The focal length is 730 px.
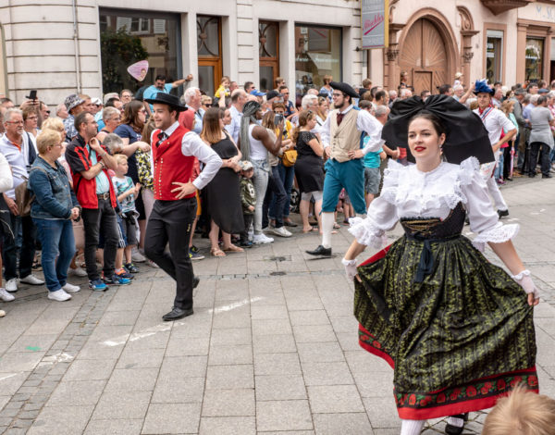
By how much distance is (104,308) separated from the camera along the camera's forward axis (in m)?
6.80

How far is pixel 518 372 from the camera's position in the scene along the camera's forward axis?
140 inches

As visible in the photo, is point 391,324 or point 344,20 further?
point 344,20

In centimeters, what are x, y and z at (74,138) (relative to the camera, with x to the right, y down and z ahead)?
(-206, -80, 743)

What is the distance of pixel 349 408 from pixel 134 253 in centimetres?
486

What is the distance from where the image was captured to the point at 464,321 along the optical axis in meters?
3.59

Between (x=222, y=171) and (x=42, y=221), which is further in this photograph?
(x=222, y=171)

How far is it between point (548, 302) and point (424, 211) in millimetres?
3299

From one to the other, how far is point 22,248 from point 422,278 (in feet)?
17.2

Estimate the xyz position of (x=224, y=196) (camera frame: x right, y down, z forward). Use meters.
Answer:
(-0.64, -0.25, 8.88)

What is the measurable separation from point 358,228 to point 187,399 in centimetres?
158

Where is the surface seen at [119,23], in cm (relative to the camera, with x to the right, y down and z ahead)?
(-334, -411, 1552)

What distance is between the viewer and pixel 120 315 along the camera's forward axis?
6590 mm

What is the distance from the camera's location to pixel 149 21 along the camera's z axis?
16.2 m

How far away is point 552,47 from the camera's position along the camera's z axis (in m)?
31.2

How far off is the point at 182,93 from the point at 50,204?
9.80 m

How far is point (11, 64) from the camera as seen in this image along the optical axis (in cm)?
1446

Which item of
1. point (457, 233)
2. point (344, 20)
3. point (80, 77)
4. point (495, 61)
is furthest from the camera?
point (495, 61)

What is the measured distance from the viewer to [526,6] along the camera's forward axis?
28781mm

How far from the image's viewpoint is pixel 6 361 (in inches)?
216

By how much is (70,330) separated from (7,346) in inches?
21.2

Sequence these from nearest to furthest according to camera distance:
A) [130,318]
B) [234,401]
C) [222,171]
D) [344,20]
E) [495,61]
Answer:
1. [234,401]
2. [130,318]
3. [222,171]
4. [344,20]
5. [495,61]

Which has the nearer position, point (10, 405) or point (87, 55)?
point (10, 405)
